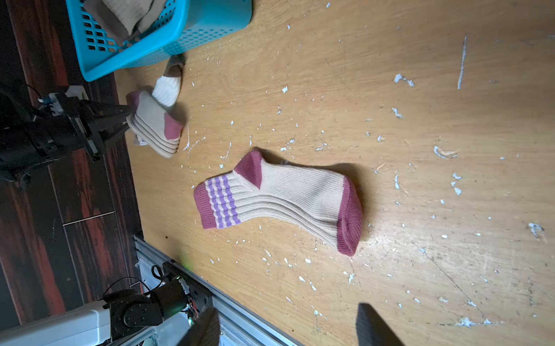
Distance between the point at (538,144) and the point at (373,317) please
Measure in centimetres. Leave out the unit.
15.8

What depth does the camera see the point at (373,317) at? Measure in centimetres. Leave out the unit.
8.0

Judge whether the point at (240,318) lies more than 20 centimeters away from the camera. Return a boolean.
true

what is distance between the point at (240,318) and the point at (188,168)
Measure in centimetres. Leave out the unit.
26.1

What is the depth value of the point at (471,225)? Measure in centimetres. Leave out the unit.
17.3

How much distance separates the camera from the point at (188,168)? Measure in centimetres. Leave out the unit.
43.4

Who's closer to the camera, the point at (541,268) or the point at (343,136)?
point at (541,268)

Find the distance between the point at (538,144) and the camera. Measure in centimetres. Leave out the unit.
14.6

